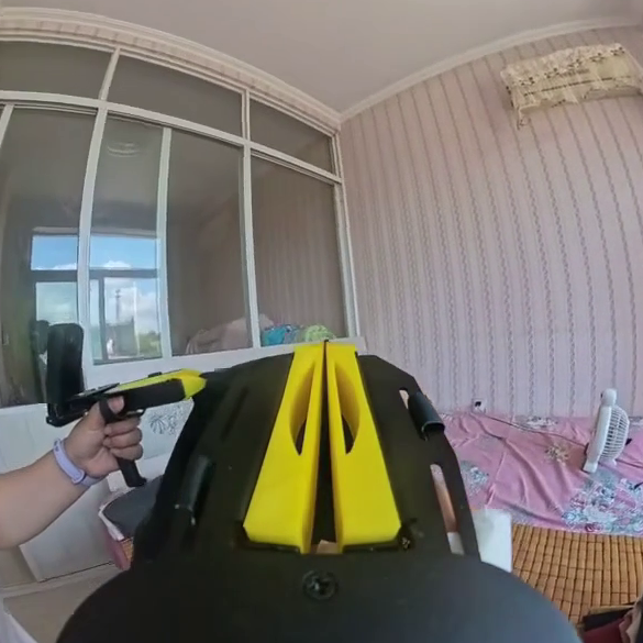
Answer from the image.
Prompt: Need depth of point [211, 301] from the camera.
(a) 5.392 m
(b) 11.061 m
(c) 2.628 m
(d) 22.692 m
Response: c

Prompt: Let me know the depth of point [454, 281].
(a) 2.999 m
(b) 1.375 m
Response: a

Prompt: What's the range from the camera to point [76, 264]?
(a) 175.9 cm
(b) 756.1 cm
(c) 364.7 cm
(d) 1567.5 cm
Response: a

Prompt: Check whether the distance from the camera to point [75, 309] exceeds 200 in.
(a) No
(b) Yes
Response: a

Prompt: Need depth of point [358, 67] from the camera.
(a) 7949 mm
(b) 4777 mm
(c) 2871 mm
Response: c

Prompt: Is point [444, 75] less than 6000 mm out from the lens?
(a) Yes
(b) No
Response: a

